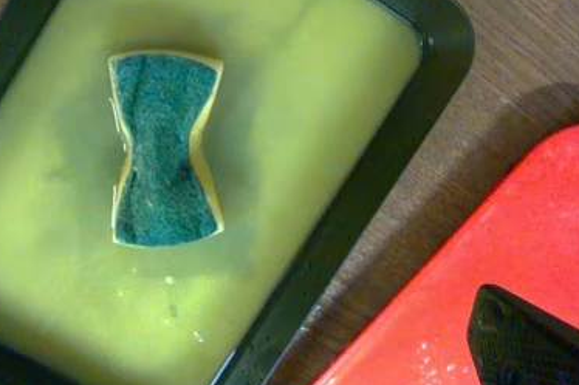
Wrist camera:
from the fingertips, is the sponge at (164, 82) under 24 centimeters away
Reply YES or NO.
YES

